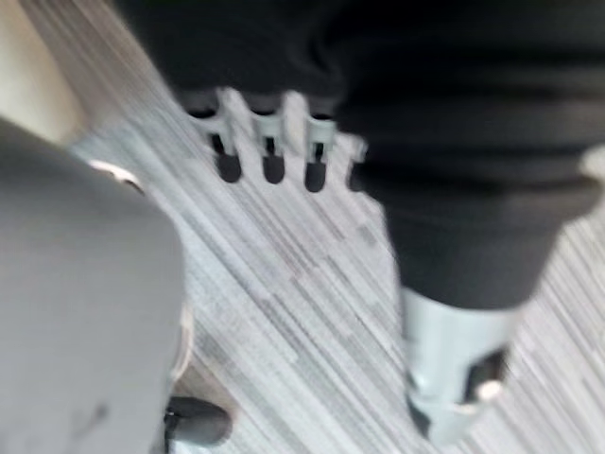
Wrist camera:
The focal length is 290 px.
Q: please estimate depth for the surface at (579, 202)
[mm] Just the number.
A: 82
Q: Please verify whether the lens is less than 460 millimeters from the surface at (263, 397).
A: no
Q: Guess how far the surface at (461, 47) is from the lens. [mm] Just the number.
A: 69
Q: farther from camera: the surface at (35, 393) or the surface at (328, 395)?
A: surface at (328, 395)
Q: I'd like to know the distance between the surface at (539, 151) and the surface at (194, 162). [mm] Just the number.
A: 639
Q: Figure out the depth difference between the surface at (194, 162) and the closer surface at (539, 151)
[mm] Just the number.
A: 542
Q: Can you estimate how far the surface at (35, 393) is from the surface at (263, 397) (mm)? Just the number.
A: 582
